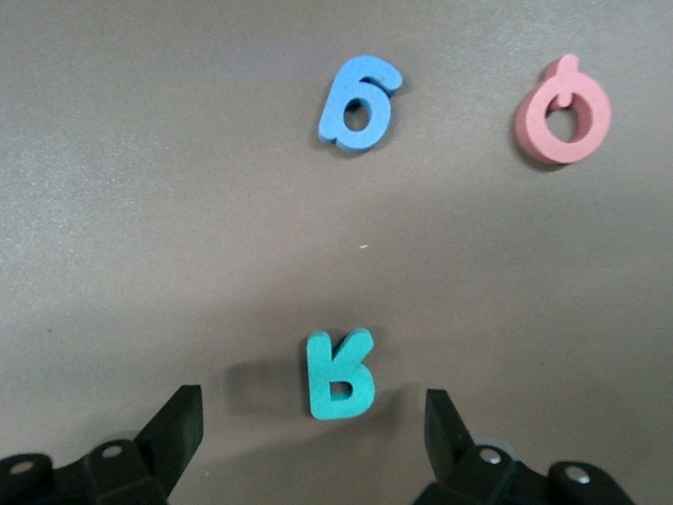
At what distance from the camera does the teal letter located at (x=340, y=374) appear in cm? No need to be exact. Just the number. 15
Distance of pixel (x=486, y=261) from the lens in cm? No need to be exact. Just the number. 16
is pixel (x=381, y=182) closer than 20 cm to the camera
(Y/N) Y
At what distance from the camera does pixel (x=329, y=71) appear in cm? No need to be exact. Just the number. 15
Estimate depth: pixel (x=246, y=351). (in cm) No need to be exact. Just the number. 16
